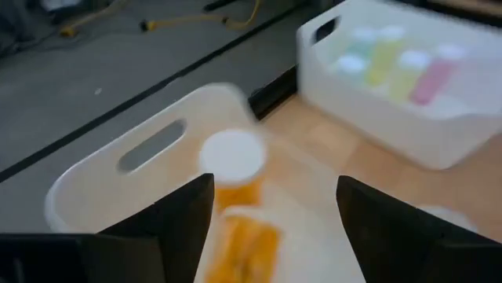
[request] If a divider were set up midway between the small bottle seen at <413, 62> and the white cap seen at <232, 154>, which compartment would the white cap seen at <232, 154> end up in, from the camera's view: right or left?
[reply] left
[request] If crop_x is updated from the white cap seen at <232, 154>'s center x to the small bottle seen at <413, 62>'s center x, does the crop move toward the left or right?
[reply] right
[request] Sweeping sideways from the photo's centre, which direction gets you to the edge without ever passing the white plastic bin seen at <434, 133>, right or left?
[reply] left
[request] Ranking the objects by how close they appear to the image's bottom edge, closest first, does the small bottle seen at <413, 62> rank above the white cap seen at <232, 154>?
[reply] no
